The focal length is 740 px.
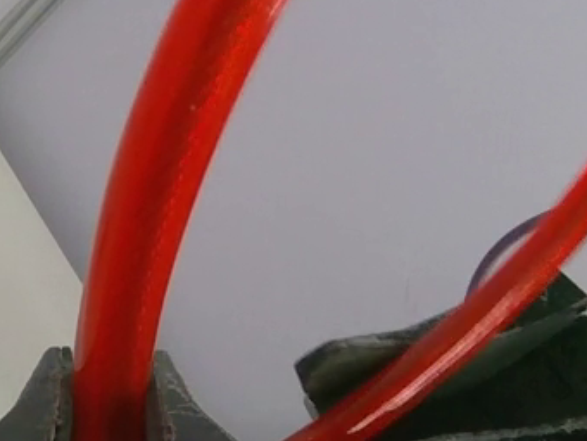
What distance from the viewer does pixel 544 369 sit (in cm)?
26.2

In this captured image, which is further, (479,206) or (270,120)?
(270,120)

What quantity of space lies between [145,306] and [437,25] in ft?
2.573

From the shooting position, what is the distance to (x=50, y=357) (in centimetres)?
13.1

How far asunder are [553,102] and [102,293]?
2.514ft

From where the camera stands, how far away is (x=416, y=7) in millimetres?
845

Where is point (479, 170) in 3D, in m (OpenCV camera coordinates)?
(0.180, -0.049, 0.818)

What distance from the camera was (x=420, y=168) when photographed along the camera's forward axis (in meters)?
0.833

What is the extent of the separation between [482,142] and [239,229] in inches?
10.65

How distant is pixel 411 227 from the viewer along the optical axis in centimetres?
83.1

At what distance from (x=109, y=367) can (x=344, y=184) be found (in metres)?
0.755

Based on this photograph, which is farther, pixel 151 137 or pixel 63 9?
pixel 63 9

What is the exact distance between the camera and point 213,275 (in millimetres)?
882

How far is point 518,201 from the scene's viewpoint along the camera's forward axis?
31.76 inches

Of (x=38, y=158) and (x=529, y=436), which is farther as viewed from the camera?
(x=38, y=158)

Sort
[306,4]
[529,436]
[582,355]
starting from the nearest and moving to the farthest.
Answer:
[529,436]
[582,355]
[306,4]

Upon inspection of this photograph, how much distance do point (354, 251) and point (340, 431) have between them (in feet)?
2.129

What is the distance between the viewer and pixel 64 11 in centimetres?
95.6

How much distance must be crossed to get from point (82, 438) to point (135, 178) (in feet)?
0.140

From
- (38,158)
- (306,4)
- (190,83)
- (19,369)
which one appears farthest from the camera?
(38,158)

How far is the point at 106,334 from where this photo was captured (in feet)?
0.330

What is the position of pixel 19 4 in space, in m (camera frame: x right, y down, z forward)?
(-0.355, -0.284, 0.938)

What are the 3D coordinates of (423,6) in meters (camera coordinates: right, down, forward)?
(0.128, -0.222, 0.843)
